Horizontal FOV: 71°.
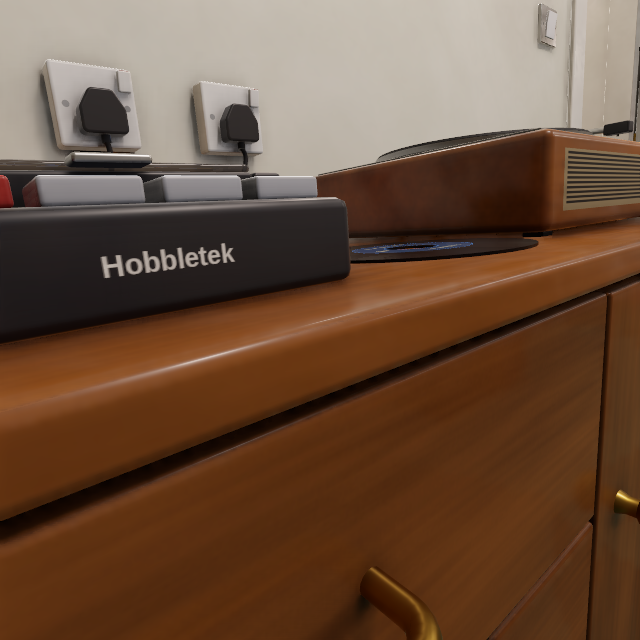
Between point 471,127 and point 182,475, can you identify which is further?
point 471,127

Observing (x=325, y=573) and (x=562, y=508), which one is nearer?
(x=325, y=573)

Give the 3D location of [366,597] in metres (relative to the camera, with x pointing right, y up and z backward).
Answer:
(0.015, -0.088, -0.141)

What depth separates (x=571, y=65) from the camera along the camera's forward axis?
121.6cm

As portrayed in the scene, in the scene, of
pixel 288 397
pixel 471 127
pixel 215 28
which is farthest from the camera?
pixel 471 127

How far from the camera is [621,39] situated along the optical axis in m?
1.881

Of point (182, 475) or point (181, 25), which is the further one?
point (181, 25)

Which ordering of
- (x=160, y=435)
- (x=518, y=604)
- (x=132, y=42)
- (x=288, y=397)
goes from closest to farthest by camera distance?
1. (x=160, y=435)
2. (x=288, y=397)
3. (x=518, y=604)
4. (x=132, y=42)

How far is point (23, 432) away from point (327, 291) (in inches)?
4.39

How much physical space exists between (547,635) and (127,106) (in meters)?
0.608

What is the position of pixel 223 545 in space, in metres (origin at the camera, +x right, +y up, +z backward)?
(-0.023, -0.055, -0.108)

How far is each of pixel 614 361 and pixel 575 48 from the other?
131.2 centimetres

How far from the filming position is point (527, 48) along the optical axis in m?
1.083

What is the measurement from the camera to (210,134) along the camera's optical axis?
1.892 feet

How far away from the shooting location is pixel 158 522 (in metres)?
0.096

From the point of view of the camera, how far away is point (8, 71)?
460mm

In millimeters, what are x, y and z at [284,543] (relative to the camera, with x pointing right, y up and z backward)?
(-10, -60, -120)

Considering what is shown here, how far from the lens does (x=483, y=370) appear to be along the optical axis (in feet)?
0.573

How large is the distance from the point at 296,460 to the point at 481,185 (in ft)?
1.155

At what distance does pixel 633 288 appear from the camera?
27.8 cm

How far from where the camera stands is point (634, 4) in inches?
71.74

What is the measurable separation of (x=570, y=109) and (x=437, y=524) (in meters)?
1.421

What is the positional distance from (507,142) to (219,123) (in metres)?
0.374
